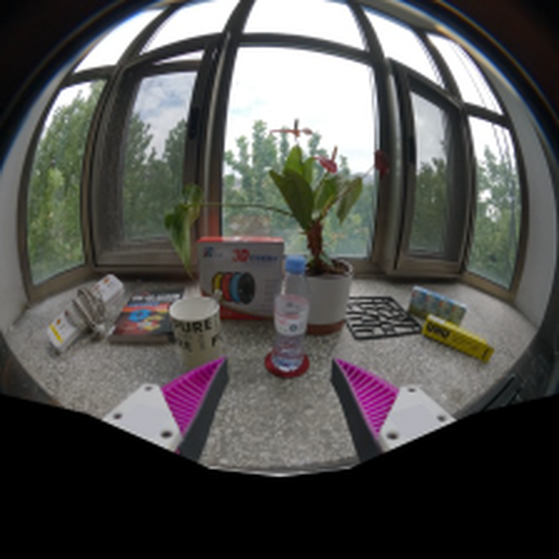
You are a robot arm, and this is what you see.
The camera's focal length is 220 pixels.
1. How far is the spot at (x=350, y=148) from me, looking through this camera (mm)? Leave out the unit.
734
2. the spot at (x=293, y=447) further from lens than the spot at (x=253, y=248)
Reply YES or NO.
NO.
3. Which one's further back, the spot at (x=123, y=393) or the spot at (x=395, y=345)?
spot at (x=395, y=345)
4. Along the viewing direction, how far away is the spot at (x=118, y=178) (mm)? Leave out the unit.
642
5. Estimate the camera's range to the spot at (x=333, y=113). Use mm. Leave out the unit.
671
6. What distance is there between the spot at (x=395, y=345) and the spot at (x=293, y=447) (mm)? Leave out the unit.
359
